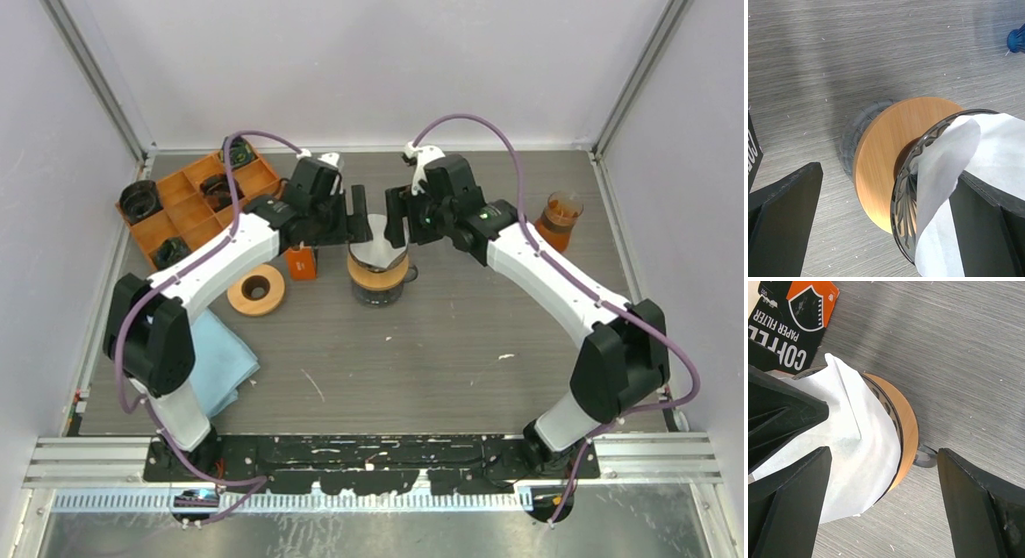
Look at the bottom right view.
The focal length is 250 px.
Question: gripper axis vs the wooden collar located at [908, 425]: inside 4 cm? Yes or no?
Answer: No

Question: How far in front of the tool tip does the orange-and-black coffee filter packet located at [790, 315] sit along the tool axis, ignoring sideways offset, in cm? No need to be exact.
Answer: 19 cm

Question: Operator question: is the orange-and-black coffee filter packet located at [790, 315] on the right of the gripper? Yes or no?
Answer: No

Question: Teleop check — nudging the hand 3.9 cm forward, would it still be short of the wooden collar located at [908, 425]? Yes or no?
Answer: Yes

